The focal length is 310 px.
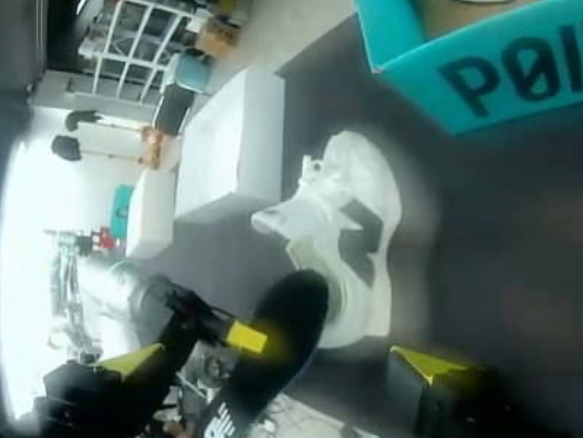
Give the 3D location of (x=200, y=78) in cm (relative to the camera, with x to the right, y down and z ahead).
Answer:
(-111.2, -178.4, 347.3)

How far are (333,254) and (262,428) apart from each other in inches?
78.46

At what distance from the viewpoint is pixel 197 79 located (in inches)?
136.07

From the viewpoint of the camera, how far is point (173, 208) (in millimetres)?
1204

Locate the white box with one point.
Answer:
[234,142]

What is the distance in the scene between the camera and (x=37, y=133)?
3482mm

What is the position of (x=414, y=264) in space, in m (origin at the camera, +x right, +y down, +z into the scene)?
(0.152, 0.055, 0.358)

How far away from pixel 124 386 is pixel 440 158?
0.38 metres

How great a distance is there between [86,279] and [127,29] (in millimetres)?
4147

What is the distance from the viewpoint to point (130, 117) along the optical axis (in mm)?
4374

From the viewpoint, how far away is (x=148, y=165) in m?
4.44

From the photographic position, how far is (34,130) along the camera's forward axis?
3455mm

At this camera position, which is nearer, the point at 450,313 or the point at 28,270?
the point at 450,313

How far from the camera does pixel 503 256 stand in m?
0.27

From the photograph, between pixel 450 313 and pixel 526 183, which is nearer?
pixel 526 183

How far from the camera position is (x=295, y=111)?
1.966 feet

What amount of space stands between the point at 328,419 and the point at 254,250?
1.21 m

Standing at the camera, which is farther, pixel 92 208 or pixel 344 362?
pixel 92 208
